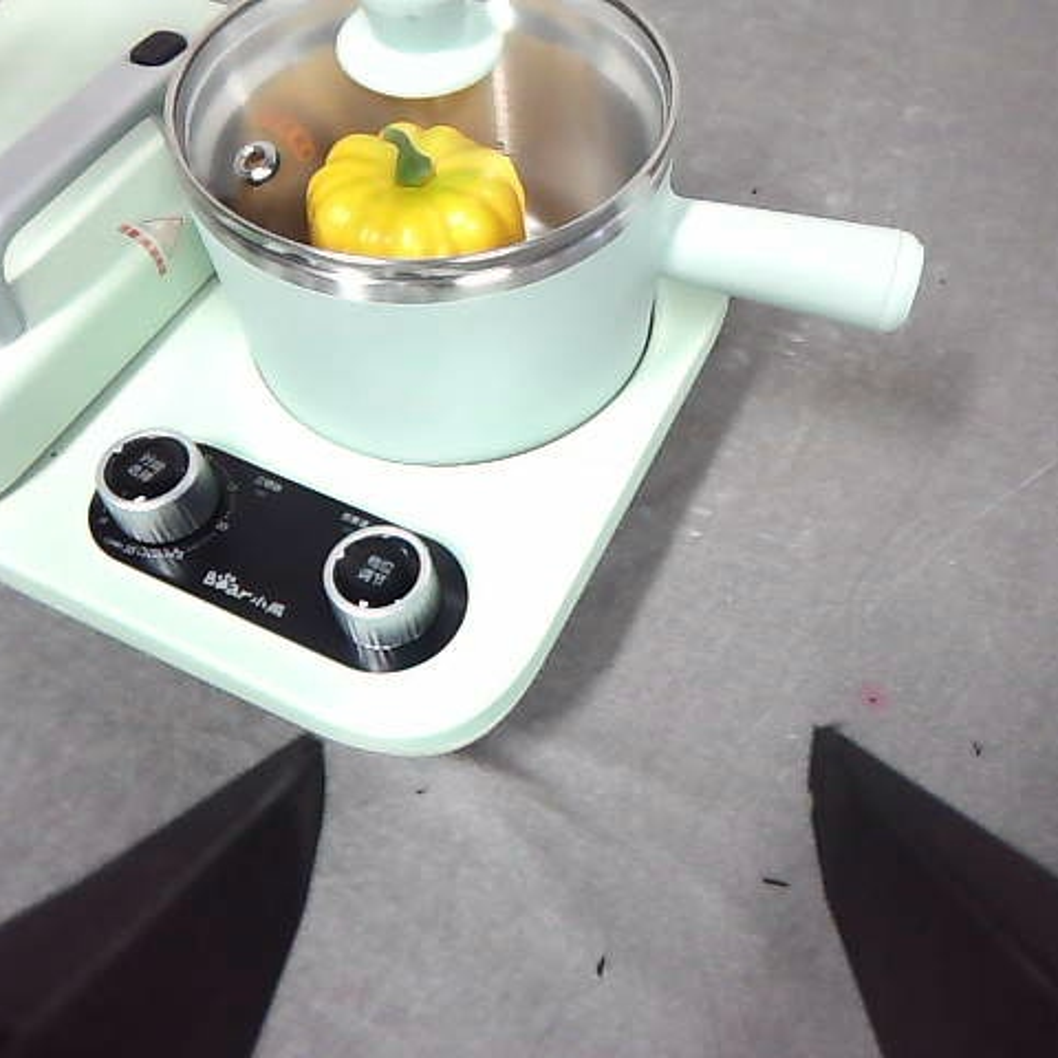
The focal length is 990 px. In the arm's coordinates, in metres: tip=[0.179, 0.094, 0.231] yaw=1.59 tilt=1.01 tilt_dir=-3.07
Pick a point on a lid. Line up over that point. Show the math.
Lid: pixel (576, 100)
Where the gripper would land: (606, 1056)
Gap right in the image: about -0.003 m
Gap up in the image: about 0.278 m
Image right, in the arm's axes = (cos(yaw), sin(yaw)) = (cos(1.59), sin(1.59)) = (-0.019, 1.000)
Image up, in the arm's axes = (-sin(yaw), cos(yaw)) = (-1.000, -0.019)
Move = gap right * image right + gap up * image up = -0.003 * (-0.019, 1.000) + 0.278 * (-1.000, -0.019) = (-0.278, -0.008) m
Goal = tip + move = (0.179, 0.094) + (-0.278, -0.008) = (-0.099, 0.086) m
Distance to move = sqrt((-0.278)^2 + (-0.008)^2) = 0.278 m
Lined up already (within 0.02 m)? 0.278 >= 0.02, so no
